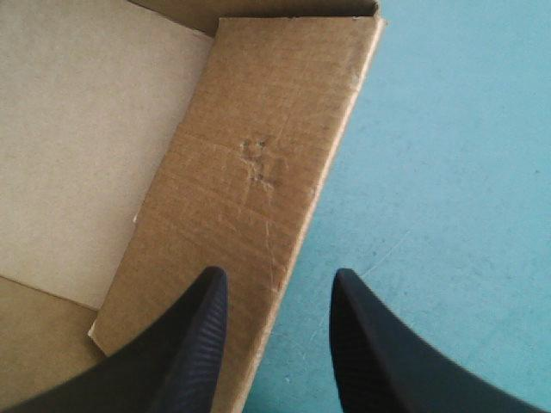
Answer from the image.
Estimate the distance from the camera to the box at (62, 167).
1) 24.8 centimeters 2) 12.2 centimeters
1) 24.8 centimeters
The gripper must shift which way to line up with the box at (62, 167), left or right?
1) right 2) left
2) left
